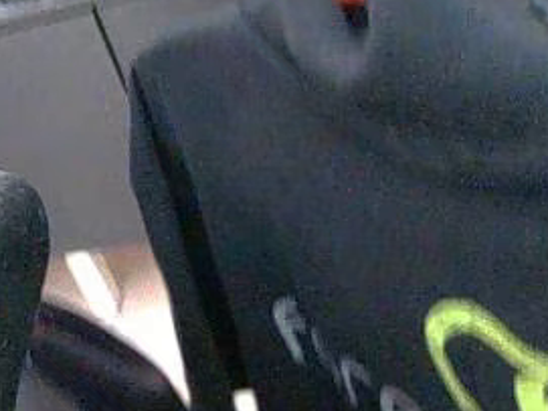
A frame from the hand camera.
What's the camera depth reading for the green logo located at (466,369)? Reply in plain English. Measured from the camera, the green logo located at (466,369) is 27.3 cm away.
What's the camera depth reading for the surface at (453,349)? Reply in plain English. Measured from the camera, the surface at (453,349) is 27.1 cm away.
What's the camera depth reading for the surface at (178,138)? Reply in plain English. Measured from the camera, the surface at (178,138) is 34.9 cm away.
